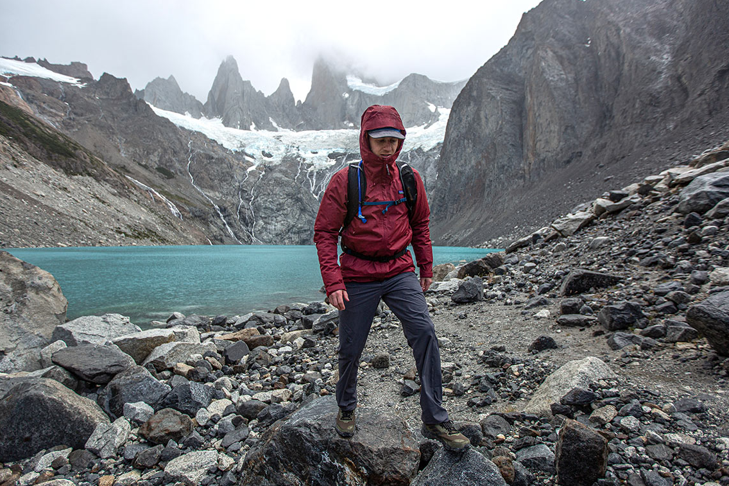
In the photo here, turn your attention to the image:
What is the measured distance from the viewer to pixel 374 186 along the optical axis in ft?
11.1

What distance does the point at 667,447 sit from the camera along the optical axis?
2.90m

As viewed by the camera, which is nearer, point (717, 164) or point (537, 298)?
point (537, 298)

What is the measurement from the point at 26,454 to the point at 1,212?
61964 millimetres

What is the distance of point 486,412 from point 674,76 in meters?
70.7

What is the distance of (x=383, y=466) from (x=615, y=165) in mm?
62003

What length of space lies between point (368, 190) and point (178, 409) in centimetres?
406

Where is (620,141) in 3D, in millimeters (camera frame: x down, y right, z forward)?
(-15205, 38393, 56974)

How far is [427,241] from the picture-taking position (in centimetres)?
374

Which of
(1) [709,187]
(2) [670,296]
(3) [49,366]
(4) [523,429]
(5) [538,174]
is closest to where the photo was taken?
(4) [523,429]

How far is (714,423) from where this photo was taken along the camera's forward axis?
3.04m

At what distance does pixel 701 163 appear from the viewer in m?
12.0

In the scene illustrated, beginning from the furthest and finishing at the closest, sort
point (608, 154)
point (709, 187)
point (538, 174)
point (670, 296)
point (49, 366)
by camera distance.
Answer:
point (538, 174)
point (608, 154)
point (709, 187)
point (49, 366)
point (670, 296)

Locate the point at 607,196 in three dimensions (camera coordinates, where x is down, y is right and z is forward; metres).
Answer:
(-1.64, 8.59, 13.47)

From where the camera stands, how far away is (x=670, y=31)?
58.7m

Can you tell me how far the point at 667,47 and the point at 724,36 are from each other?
36.1 ft

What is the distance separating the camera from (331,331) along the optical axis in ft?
29.5

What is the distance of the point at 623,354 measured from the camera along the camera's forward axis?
15.0 ft

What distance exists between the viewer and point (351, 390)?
334cm

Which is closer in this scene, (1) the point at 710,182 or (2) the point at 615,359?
(2) the point at 615,359

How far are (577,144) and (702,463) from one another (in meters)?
76.0

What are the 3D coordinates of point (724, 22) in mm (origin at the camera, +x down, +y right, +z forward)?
(-27816, 45362, 47997)

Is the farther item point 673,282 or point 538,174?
point 538,174
